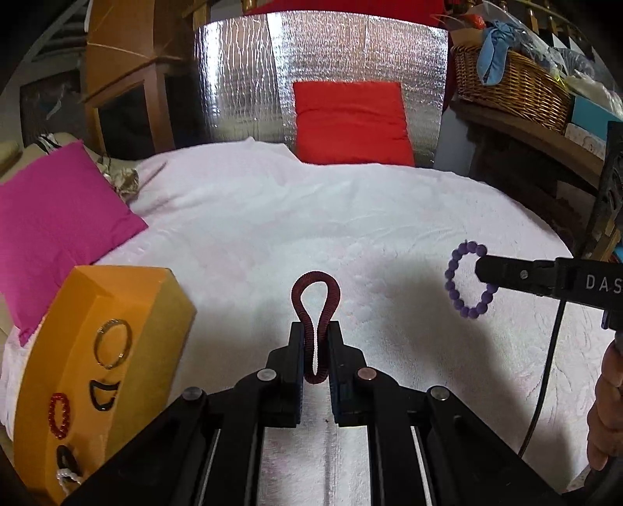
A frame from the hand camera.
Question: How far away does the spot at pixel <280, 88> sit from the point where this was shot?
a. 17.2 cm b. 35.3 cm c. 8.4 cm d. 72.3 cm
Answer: d.

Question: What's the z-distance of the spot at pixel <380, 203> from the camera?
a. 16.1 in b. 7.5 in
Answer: a.

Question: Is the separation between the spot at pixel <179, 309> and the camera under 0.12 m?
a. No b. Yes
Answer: a.

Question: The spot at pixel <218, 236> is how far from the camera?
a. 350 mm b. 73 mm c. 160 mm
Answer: a.

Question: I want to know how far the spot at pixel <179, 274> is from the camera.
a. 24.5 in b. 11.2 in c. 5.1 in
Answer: b.

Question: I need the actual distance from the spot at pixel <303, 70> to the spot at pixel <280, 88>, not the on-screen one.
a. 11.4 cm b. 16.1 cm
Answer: a.

